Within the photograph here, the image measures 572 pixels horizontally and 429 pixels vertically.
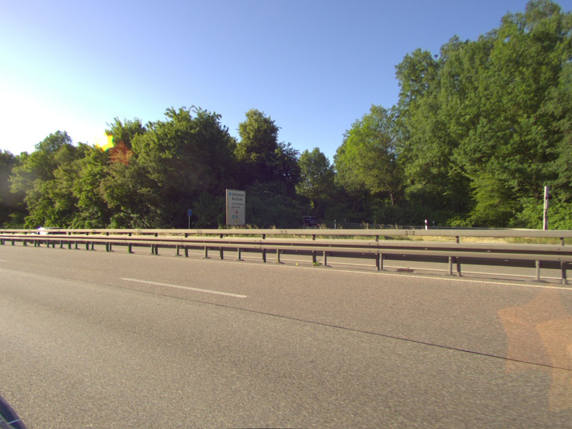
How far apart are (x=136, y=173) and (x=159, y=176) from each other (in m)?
2.48

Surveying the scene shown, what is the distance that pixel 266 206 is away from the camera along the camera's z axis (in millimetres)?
38506

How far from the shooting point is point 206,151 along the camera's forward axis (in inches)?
1556

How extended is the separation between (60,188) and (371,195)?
4890 cm

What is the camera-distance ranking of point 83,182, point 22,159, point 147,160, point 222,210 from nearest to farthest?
1. point 222,210
2. point 147,160
3. point 83,182
4. point 22,159

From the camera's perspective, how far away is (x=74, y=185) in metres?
46.4

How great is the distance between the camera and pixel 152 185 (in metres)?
42.8

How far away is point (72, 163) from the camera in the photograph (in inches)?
2315

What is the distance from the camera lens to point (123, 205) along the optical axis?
42155mm

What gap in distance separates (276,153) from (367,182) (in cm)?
1937

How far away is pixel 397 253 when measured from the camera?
935 centimetres

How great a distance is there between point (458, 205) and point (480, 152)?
6.30 metres

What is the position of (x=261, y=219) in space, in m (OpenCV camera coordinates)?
(-2.54, 0.50, 36.38)

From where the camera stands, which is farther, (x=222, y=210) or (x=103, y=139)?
(x=103, y=139)

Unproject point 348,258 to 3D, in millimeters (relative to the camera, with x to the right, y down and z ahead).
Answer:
(2128, 1476, 12401)

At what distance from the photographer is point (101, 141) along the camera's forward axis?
46211 mm

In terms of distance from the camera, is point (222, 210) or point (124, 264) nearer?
point (124, 264)

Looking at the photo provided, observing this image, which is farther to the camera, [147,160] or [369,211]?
[369,211]

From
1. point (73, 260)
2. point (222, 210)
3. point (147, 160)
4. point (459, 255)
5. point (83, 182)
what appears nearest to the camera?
point (459, 255)

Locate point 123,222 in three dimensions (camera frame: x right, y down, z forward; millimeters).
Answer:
(-20321, 942, 43725)

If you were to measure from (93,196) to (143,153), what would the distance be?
13.6 m

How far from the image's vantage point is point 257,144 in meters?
44.6

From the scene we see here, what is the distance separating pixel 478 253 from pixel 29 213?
7685 cm
